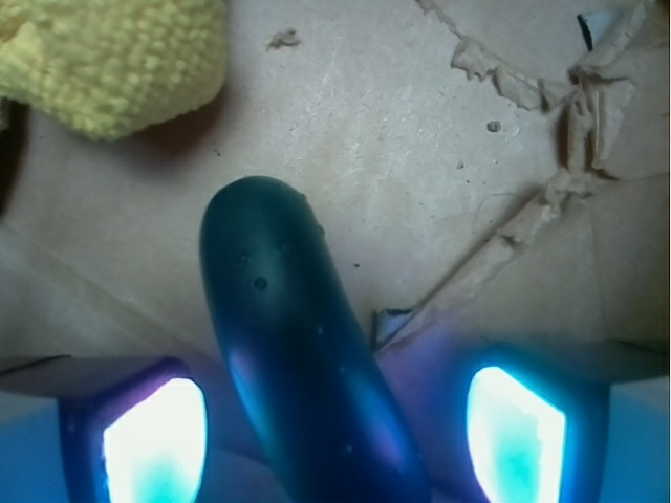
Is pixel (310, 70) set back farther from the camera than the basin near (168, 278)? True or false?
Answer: Can't see any basin.
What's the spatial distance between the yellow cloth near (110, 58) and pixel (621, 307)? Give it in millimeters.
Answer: 104 mm.
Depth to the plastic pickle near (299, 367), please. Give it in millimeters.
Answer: 52 mm.
